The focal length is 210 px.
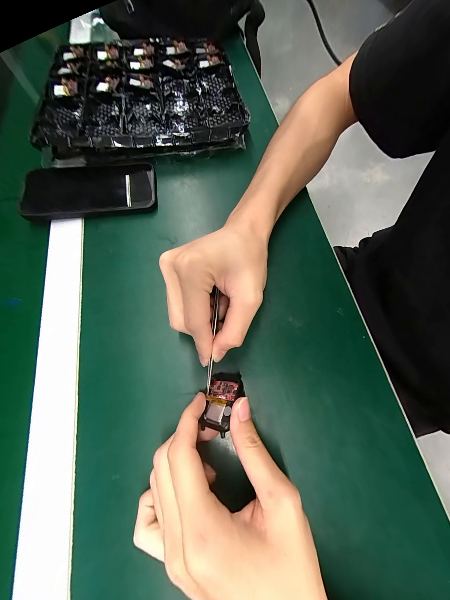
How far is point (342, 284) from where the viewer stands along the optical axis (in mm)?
235

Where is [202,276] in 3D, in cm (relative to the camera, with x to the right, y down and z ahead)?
(-1.6, -1.8, 15.3)

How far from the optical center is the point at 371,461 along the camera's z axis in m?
0.181

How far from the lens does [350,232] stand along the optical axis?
1080 mm

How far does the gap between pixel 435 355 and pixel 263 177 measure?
0.319 metres

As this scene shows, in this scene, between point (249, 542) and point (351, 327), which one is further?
point (351, 327)

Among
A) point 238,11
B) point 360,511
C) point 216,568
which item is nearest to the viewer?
point 216,568

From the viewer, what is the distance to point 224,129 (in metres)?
0.274

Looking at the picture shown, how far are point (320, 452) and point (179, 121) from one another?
433 millimetres

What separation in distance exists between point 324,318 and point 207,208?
7.85 inches

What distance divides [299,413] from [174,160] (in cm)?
35.2

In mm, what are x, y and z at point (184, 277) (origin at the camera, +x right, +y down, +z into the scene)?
(-30, -16, 150)

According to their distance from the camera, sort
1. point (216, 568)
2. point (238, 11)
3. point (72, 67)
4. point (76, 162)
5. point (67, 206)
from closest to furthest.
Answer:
point (216, 568), point (67, 206), point (76, 162), point (72, 67), point (238, 11)

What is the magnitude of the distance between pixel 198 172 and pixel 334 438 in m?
0.357

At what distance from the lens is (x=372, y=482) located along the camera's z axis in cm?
17.8

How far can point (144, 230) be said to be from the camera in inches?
10.20

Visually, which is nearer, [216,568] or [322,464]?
[216,568]

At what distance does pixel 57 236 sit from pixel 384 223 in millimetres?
1300

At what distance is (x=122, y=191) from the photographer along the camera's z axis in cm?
26.4

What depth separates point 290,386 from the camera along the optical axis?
0.653 feet

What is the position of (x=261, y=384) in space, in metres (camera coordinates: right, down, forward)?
(0.036, 0.081, 0.199)

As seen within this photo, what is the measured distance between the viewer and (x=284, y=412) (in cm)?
19.0

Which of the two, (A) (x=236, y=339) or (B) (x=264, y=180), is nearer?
(A) (x=236, y=339)
